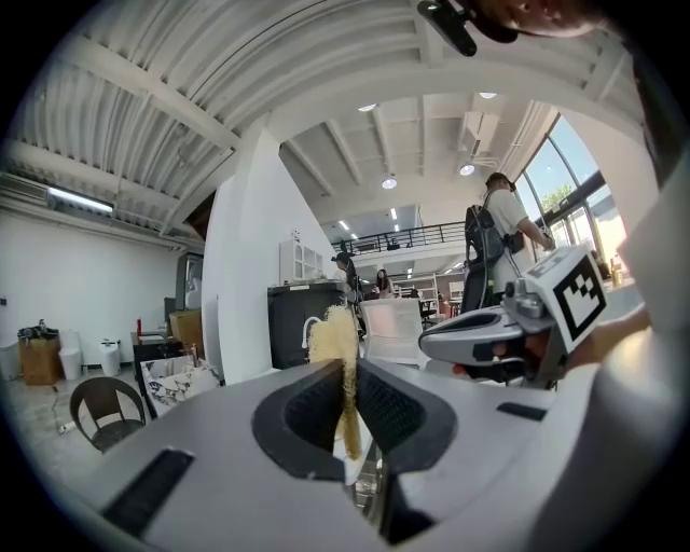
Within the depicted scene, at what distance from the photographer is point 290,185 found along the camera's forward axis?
2930 mm

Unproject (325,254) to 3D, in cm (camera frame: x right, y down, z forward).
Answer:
(-48.6, -48.0, 382.2)

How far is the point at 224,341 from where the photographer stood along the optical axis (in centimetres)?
80.9

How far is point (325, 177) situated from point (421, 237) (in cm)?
451.1

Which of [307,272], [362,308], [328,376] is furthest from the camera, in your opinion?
[307,272]

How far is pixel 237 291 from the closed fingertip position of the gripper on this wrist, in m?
0.940

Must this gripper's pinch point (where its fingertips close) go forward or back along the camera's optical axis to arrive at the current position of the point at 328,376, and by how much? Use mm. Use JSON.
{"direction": "back", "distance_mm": 26}

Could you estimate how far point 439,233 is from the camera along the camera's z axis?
202.49 inches

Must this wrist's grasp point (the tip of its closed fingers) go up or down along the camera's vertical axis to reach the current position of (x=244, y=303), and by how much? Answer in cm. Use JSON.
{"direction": "down", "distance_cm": 11.3}

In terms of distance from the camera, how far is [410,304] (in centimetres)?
102.6

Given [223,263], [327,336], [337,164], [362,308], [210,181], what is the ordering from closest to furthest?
[327,336], [223,263], [362,308], [210,181], [337,164]

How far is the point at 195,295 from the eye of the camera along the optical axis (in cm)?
191.9

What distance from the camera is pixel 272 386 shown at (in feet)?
0.202

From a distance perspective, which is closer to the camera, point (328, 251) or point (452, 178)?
point (328, 251)

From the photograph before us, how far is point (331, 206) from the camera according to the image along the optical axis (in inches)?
259.08

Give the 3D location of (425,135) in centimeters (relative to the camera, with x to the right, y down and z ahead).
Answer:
(248.6, -435.8, 379.3)

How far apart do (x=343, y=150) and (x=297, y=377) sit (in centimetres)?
630.5

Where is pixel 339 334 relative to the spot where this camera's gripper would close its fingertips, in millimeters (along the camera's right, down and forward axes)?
(-12, -13, -6)

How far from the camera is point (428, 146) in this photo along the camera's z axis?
164.66 inches

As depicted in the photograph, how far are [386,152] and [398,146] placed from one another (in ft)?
1.541

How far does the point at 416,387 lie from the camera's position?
0.200ft

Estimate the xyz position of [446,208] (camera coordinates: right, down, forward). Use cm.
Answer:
(367.0, -240.7, 505.6)

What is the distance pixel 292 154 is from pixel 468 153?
584.6 cm

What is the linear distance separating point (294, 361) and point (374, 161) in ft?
21.578

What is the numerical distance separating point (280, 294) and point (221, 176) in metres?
1.756

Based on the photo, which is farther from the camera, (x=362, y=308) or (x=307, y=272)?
(x=307, y=272)

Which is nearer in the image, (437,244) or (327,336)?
(327,336)
